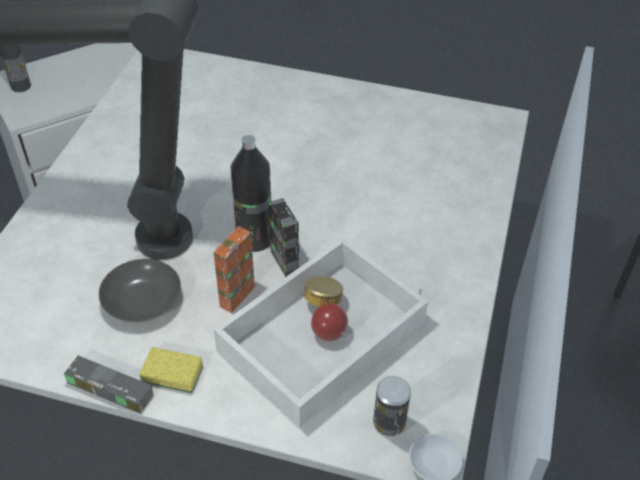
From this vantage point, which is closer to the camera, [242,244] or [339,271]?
[242,244]

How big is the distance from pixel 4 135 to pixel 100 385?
4.014 feet

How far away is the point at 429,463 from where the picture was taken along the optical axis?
5.351 ft

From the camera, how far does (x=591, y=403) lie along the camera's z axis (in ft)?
8.857

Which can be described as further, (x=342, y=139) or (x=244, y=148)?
(x=342, y=139)

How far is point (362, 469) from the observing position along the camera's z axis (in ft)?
5.331

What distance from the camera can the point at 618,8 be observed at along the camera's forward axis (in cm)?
428.9

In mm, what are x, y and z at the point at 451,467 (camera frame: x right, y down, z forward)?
(252, 437, 1623)

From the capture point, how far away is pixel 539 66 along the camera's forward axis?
394.0 centimetres

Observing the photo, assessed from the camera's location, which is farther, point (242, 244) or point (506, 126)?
point (506, 126)

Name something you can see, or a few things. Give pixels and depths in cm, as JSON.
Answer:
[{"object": "can", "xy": [323, 291], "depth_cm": 183.1}, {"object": "bottle", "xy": [252, 192], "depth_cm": 186.1}]

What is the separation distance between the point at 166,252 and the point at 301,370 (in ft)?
1.454

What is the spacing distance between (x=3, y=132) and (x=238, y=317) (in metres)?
1.257

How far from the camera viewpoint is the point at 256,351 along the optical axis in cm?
180.6

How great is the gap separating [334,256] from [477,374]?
1.367 feet

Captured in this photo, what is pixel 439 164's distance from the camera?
2.224 metres

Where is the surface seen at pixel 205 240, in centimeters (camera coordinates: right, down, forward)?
(-27.5, 0.1, 202.8)

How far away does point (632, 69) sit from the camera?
3933 millimetres
